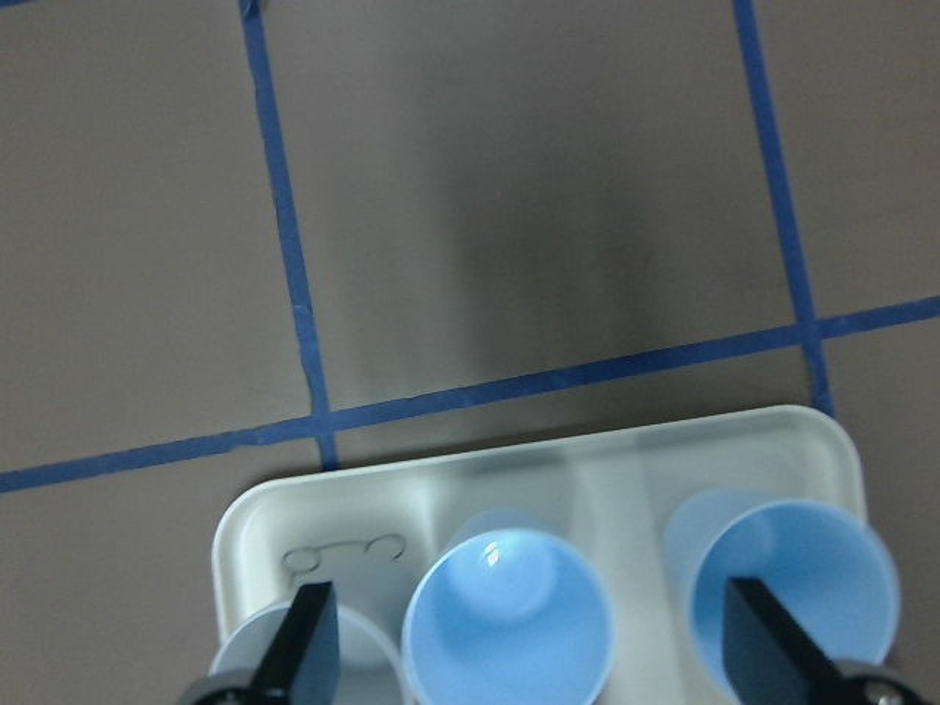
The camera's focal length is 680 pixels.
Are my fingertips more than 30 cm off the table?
no
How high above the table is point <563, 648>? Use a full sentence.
Measured up from the table, point <563, 648> is at 5.0 cm.
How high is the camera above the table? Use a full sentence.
The camera is 32.3 cm above the table.
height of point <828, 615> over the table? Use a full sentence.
Relative to the table, the height of point <828, 615> is 5.2 cm.
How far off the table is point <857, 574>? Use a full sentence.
Point <857, 574> is 6.1 cm above the table.
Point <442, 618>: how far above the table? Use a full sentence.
Measured up from the table, point <442, 618> is at 3.8 cm.
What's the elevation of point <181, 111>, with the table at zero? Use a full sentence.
Relative to the table, the height of point <181, 111> is 0.0 cm.
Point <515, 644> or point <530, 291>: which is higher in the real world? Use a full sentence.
Of point <515, 644> and point <530, 291>, point <515, 644> is higher.
